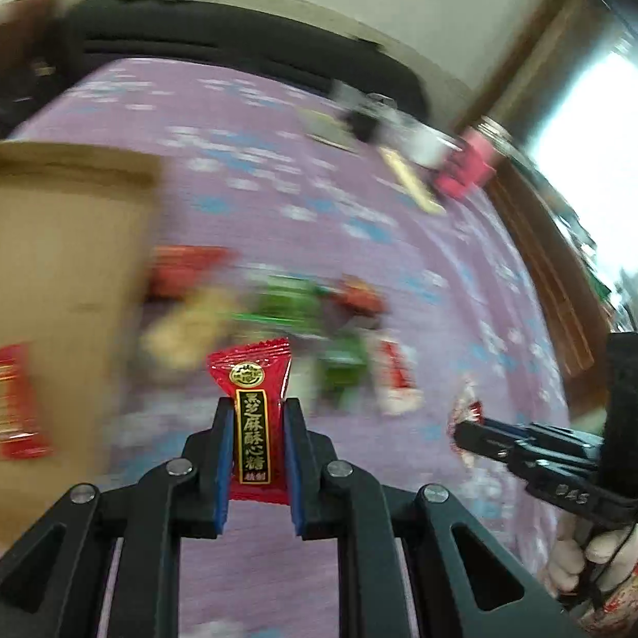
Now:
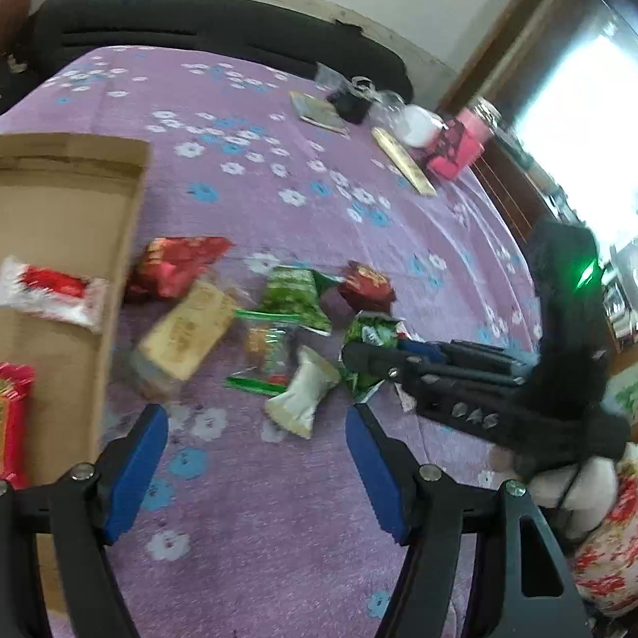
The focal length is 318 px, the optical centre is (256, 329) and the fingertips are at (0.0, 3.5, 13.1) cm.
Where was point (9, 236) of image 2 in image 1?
[34, 236]
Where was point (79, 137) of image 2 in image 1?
[99, 149]
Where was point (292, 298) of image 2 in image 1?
[286, 305]
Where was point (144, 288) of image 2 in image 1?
[153, 289]
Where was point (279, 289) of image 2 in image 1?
[275, 296]
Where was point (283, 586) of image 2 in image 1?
[256, 568]
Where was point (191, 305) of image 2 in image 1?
[195, 306]
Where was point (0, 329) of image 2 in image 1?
[19, 317]
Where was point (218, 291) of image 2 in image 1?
[219, 295]
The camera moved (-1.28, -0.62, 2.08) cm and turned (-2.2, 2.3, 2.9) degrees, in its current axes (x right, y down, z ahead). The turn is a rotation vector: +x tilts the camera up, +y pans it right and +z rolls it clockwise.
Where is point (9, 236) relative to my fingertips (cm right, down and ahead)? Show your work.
In image 1: (34, 236)
Lens distortion: too large to triangulate
Depth ~ 17.1 cm
Right of the camera ~ -17.8 cm
Down from the camera ~ -6.7 cm
Offset = (right, down, depth) - fingertips = (-17.8, -6.7, 17.1) - (0.0, 3.5, 13.1) = (-17.8, -10.2, 4.0) cm
Would closing now pinch that exact spot? no
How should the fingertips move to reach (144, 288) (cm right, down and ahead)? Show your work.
In image 1: (153, 289)
Lens distortion: small
Without the rotation = (153, 289) rotated by (2.2, -2.3, -2.9) degrees = (136, 282)
Shift in x = 136 - 144 = -8 px, too small to triangulate
Depth ~ 17.8 cm
Right of the camera ~ -6.6 cm
Down from the camera ~ -2.4 cm
Offset = (right, down, depth) - fingertips = (-6.6, -2.4, 17.8) - (0.0, 3.5, 13.1) = (-6.6, -5.9, 4.7) cm
Would closing now pinch that exact spot? no
